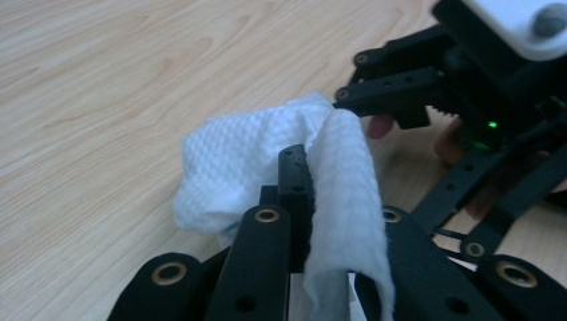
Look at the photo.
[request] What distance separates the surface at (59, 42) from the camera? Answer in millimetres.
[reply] roughly 232 mm
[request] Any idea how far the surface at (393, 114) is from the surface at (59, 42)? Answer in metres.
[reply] roughly 0.262 m
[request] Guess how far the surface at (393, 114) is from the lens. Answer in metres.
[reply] roughly 0.158 m
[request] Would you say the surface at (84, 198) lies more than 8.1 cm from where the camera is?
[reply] yes
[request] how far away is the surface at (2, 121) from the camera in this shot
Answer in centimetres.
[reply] roughly 18.7 cm
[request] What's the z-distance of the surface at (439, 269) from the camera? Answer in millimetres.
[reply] roughly 56 mm
